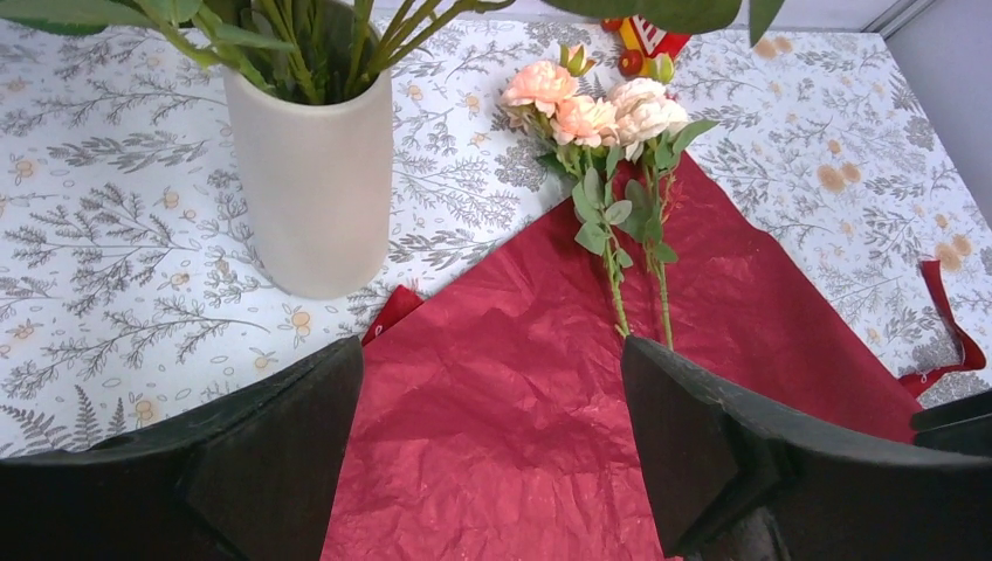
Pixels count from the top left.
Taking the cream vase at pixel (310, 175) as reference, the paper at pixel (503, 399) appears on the right side in the photo.
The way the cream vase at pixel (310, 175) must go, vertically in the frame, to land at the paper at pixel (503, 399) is down.
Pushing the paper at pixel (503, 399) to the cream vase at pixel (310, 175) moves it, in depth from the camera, closer
